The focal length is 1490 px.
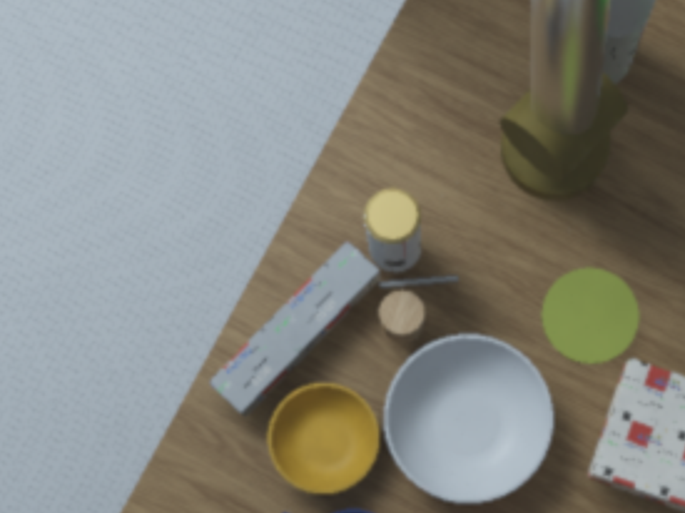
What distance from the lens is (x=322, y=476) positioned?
1.460 metres

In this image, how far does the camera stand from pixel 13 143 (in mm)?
2242

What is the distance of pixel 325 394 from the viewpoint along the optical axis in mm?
1469

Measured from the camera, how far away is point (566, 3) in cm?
112.2

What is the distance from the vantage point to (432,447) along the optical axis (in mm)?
1465

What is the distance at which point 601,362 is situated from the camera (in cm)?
147.8

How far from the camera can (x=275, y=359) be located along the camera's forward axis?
57.41 inches

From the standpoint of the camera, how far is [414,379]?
1463mm

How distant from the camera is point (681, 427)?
141.1 centimetres
